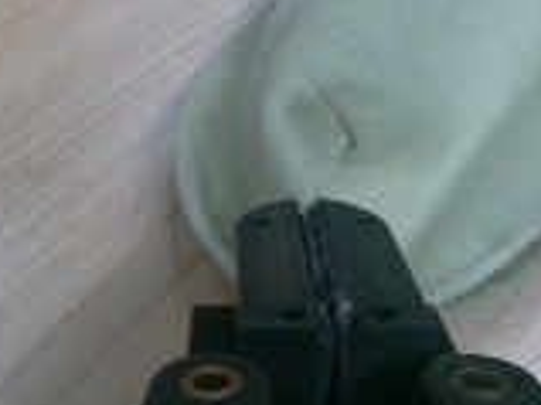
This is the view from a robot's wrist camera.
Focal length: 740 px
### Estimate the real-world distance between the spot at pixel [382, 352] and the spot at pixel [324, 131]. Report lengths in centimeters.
5.3

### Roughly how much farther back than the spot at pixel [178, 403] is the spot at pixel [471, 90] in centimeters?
7.0

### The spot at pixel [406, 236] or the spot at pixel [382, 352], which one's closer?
spot at pixel [382, 352]

